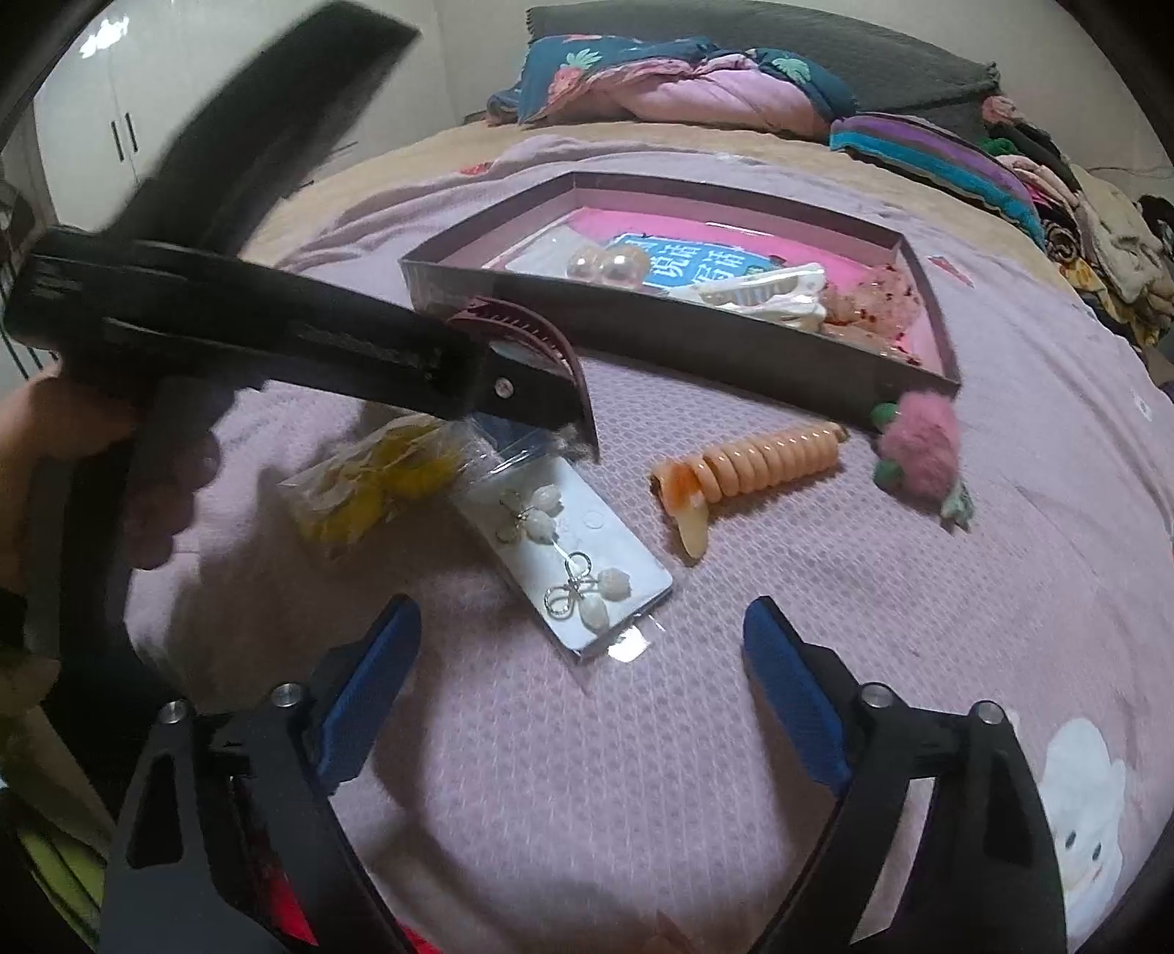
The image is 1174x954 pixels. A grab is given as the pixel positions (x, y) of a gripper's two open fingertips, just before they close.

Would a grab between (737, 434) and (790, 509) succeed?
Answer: Yes

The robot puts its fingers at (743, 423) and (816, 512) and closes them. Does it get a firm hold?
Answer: Yes

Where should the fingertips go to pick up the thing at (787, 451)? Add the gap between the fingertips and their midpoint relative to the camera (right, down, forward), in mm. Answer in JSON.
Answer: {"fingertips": [[718, 433], [793, 516]], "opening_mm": 44, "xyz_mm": [61, -3, 152]}

